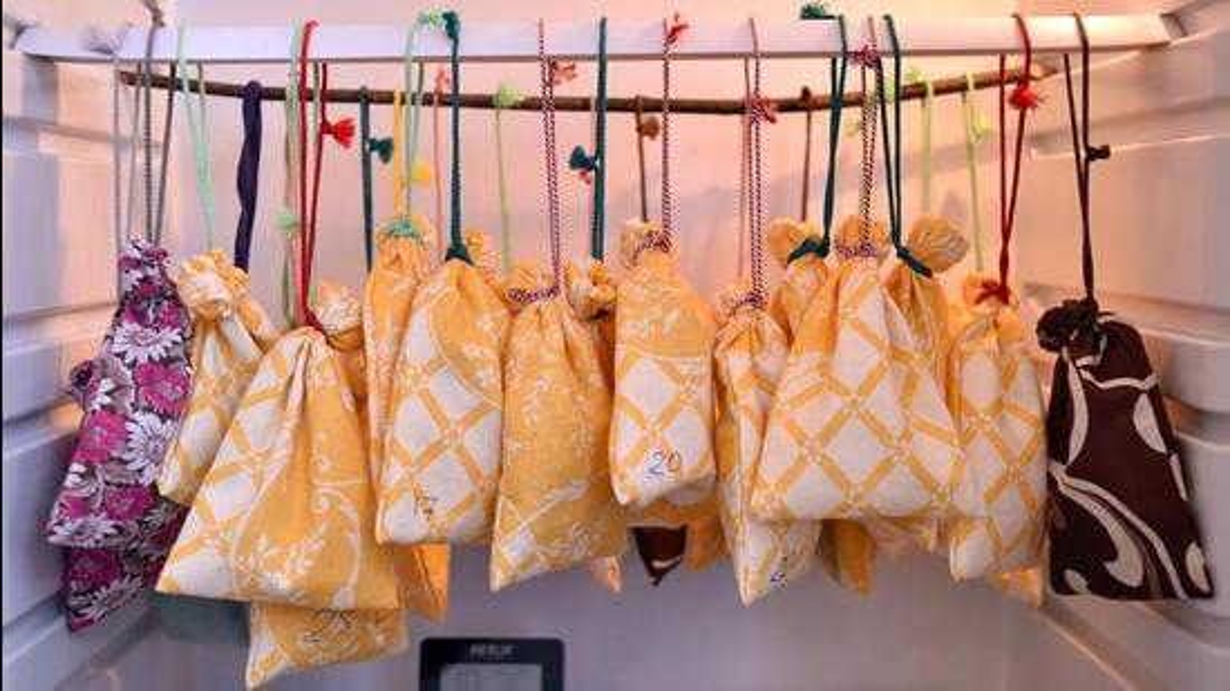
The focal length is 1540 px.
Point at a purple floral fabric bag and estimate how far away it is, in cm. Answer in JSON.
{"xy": [124, 446], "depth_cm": 63.2}
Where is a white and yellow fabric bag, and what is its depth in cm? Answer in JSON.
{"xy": [862, 390], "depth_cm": 62.4}
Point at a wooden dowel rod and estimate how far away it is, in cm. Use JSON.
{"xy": [625, 99], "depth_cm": 73.3}
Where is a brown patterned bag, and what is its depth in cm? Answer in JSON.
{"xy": [1110, 439], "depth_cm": 64.9}
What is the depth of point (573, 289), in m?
0.657
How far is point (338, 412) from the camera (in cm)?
64.5
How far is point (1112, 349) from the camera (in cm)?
65.5
